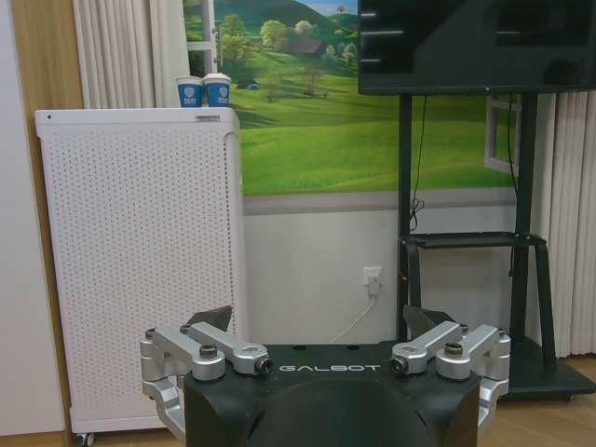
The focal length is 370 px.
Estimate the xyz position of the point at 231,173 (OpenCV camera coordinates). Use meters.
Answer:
(-0.202, -0.164, 1.103)

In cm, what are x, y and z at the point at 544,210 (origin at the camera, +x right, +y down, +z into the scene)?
(104.7, -7.4, 154.9)

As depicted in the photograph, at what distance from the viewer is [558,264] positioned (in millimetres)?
1579

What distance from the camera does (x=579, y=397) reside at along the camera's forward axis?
139.6cm

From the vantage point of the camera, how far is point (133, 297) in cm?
112.6

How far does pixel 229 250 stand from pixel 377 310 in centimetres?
88.3

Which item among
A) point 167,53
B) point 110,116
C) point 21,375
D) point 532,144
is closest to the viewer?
point 110,116

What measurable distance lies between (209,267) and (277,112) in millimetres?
767

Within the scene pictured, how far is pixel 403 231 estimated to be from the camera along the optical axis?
1.53 m

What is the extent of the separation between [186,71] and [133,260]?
2.541ft

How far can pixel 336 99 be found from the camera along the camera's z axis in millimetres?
1559

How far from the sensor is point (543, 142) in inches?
60.03

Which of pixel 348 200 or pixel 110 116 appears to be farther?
pixel 348 200

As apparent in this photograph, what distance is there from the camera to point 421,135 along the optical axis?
160.6cm

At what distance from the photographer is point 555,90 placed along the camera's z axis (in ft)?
4.48

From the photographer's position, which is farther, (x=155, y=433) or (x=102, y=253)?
(x=155, y=433)

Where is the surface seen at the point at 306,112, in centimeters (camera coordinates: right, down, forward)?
(3.4, -49.4, 155.9)

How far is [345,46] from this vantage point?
1529 mm

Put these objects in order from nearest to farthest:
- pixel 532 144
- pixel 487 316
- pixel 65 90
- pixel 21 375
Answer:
pixel 21 375
pixel 65 90
pixel 532 144
pixel 487 316

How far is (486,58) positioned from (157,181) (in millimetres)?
1234

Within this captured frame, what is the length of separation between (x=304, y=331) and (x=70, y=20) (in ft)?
5.02

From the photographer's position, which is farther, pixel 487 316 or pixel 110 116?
pixel 487 316

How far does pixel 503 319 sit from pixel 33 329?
1.92 metres
